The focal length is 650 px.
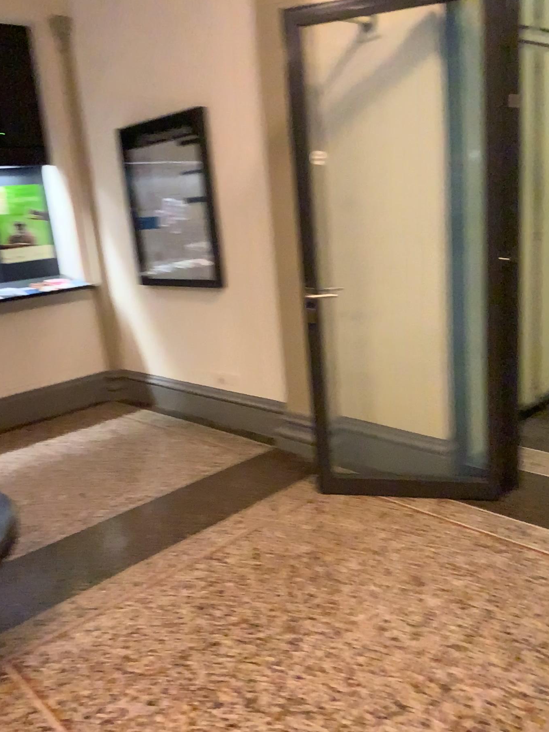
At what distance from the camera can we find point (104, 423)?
4.80 m

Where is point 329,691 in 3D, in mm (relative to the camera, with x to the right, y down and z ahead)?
(169, 995, 1980)

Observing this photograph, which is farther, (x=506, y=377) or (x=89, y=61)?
(x=89, y=61)

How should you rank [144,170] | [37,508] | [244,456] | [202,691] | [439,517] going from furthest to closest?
[144,170] → [244,456] → [37,508] → [439,517] → [202,691]

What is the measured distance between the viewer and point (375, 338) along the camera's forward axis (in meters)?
3.47

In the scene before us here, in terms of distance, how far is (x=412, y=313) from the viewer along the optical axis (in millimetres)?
3279

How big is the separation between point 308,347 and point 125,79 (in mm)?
2618

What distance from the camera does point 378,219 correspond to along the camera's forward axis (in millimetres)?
3273

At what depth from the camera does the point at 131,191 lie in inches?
186

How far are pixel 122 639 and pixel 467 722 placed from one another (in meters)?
1.19

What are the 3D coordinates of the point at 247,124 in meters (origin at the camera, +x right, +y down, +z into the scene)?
(-0.16, -1.40, 3.76)

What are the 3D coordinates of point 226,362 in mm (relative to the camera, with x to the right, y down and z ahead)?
(-327, -23, 4404)

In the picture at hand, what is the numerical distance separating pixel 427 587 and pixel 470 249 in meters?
1.48

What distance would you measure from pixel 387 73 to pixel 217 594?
2.45 m

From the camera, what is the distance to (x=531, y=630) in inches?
86.1

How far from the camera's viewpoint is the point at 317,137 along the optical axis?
345 centimetres

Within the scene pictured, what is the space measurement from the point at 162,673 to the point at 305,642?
0.49m

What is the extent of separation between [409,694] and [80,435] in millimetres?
3210

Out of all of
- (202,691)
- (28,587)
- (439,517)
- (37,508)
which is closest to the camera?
(202,691)

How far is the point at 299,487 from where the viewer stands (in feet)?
11.3

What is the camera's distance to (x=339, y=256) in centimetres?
352

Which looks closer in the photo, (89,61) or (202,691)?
(202,691)

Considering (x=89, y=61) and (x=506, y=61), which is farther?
(x=89, y=61)
